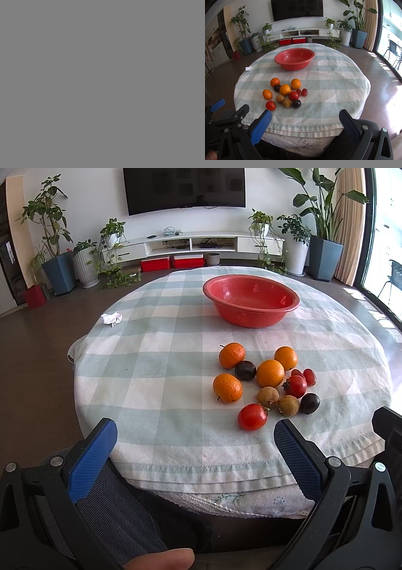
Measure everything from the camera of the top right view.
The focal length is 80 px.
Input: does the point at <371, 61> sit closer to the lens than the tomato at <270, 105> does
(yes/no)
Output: No.
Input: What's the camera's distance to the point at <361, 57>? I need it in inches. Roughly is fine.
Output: The point at <361, 57> sits 57 inches from the camera.
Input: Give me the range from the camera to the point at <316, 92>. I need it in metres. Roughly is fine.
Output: The point at <316, 92> sits 0.28 metres from the camera.
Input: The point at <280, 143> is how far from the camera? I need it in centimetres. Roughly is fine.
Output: In camera coordinates, the point at <280, 143> has a depth of 16 centimetres.
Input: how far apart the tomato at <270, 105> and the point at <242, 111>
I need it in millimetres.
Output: The distance of the tomato at <270, 105> from the point at <242, 111> is about 115 millimetres.
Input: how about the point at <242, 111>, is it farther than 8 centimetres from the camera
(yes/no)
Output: Yes.
